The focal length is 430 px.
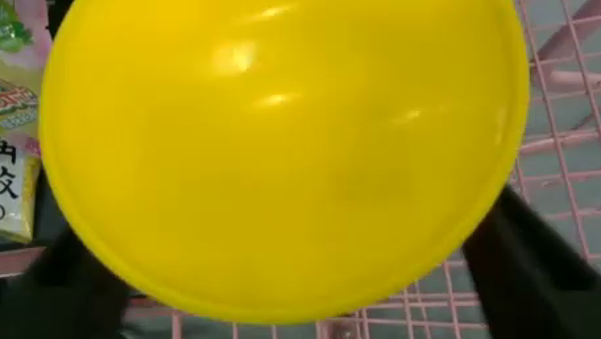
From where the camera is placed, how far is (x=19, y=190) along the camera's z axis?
412mm

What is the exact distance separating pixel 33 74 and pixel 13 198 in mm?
209

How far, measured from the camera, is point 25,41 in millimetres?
247

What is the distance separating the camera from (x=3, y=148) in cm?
42.0

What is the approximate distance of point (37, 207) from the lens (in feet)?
1.385

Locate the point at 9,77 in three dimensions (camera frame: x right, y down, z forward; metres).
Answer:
(-0.193, -0.062, 0.271)

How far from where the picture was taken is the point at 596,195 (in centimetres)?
79.8

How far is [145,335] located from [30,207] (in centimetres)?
57.9

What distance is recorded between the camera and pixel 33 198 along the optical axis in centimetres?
41.9

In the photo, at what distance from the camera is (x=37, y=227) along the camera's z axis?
41.8cm

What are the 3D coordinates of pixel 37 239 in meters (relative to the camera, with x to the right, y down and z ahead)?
(-0.269, 0.072, 0.417)

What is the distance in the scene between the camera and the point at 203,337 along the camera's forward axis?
0.875 m

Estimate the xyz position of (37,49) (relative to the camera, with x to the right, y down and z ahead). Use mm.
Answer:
(-159, -73, 248)

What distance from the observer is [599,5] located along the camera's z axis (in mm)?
397
